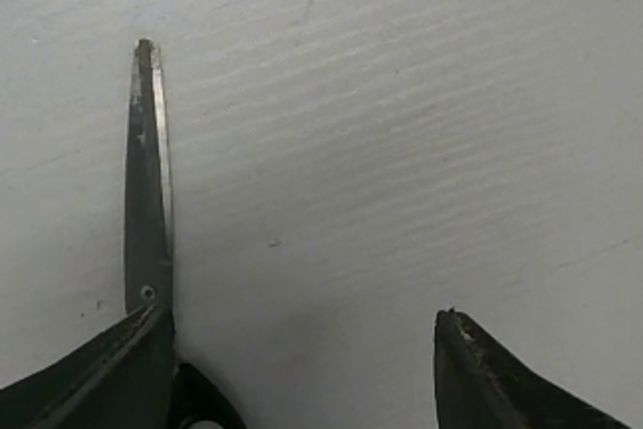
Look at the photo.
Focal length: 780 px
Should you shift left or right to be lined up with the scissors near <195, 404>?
Left

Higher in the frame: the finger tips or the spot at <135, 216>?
The spot at <135, 216>

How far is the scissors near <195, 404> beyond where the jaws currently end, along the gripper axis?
Approximately 0.030 meters

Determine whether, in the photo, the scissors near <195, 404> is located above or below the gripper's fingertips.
Below

